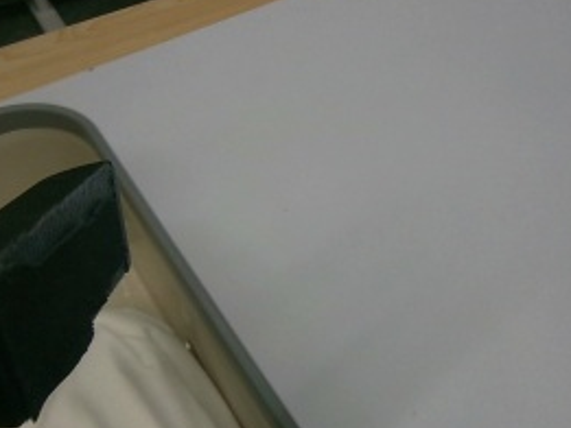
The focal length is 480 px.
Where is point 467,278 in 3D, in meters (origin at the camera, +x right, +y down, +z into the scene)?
(0.104, 0.037, 0.265)

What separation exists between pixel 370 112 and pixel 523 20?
20.9 cm

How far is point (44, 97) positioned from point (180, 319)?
234mm

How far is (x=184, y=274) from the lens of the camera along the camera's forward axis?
0.17m

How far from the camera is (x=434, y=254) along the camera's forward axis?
276mm

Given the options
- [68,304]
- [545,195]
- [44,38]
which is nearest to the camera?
[68,304]

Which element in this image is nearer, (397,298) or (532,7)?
(397,298)

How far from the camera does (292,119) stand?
34.4cm

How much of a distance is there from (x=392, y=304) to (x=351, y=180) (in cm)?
9.1

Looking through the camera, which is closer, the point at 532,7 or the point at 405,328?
the point at 405,328

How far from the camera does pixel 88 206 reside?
79mm

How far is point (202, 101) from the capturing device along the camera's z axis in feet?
1.16

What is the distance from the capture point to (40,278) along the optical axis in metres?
0.07

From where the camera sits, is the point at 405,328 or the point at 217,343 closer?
the point at 217,343

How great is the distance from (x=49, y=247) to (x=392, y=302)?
0.696ft

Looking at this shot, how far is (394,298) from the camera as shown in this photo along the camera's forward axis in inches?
10.13

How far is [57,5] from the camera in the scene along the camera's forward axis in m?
1.62

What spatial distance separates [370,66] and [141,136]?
191 mm

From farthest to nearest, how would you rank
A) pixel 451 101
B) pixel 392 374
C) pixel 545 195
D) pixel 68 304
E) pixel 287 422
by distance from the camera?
pixel 451 101 > pixel 545 195 > pixel 392 374 > pixel 287 422 > pixel 68 304

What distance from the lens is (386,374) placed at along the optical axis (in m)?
0.23

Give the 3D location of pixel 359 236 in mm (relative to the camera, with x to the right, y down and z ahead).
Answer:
(45, 14, 282)

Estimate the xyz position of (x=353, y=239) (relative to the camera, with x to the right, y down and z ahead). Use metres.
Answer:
(0.041, 0.015, 0.281)

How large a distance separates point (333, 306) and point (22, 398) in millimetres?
200
